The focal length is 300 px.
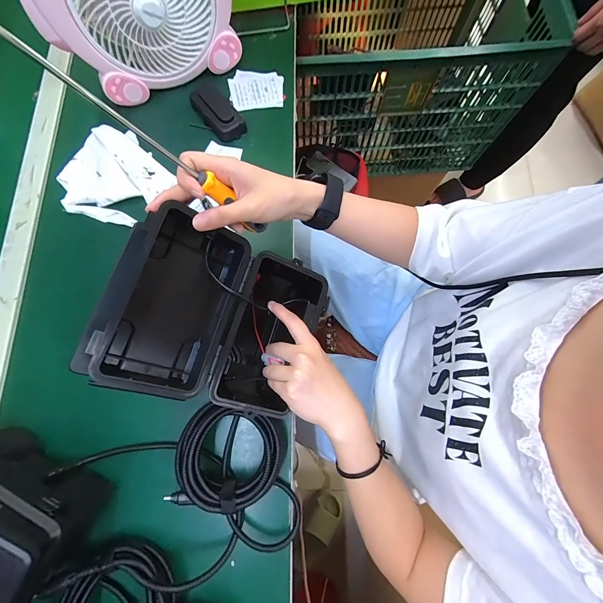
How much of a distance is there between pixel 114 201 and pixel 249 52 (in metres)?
0.350

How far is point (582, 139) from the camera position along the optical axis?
1.093 metres

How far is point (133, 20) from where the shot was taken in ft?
1.322

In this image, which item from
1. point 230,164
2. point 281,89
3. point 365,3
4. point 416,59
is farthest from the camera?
point 365,3

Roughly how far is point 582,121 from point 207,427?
1.522m

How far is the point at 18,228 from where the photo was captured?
454 millimetres

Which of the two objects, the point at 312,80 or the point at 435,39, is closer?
the point at 312,80

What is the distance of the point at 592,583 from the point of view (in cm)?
17.2

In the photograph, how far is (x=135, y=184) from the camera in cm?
46.4

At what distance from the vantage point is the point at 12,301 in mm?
431

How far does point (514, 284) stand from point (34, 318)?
612 millimetres

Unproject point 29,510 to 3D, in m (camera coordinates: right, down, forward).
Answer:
(-0.265, 0.204, 0.289)

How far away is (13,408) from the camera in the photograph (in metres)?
0.390

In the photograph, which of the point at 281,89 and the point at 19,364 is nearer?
the point at 19,364

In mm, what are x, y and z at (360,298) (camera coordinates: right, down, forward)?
(117, -5, 586)

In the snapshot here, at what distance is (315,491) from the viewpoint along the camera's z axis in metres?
1.000

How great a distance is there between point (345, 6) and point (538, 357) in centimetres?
107.9

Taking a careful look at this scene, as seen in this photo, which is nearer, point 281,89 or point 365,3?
point 281,89

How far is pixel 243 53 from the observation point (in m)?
0.512

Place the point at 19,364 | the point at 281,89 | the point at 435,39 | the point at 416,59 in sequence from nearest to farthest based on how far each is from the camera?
the point at 19,364 < the point at 281,89 < the point at 416,59 < the point at 435,39

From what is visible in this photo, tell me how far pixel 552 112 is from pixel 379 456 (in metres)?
1.051

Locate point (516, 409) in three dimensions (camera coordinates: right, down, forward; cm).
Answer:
(15.6, 7.9, 21.6)

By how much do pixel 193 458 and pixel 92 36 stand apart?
57.4 centimetres
